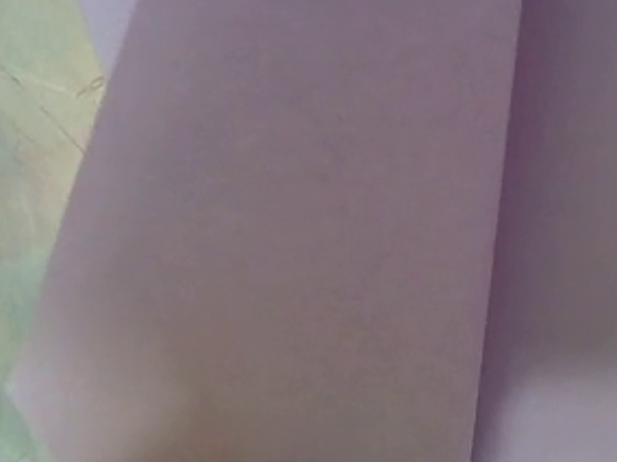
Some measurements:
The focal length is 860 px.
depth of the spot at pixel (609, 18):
0.069 meters
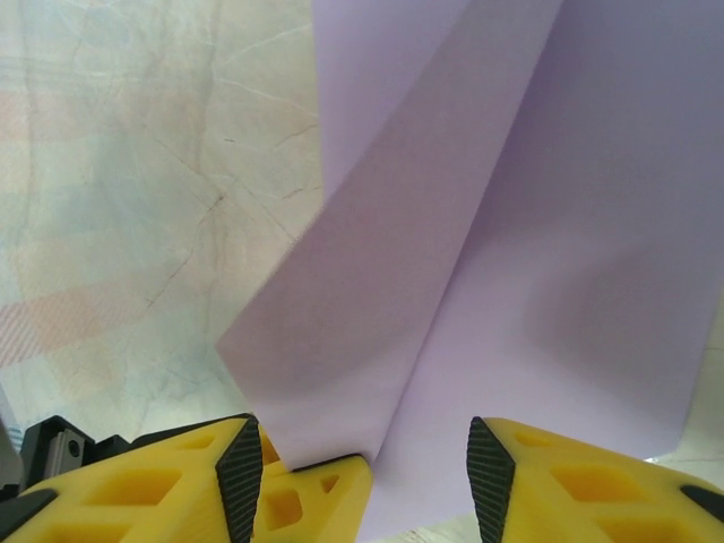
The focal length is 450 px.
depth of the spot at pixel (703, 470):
0.092 meters
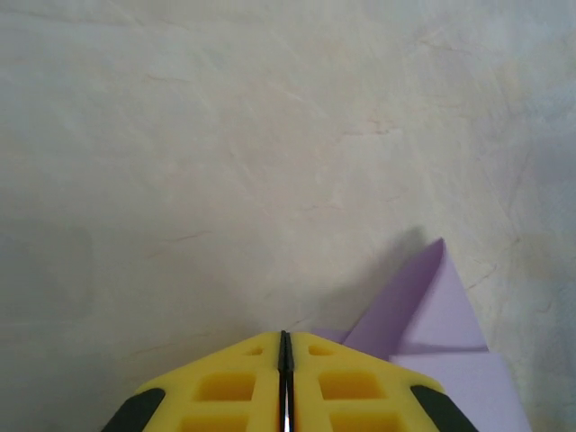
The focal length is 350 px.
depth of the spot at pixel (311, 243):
0.114 meters
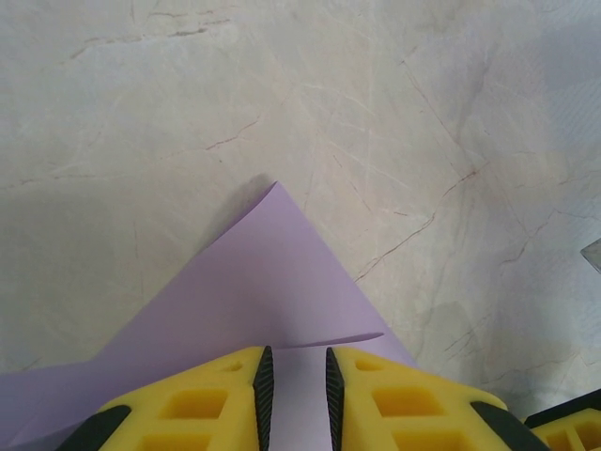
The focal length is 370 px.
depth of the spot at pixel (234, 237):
0.093 meters
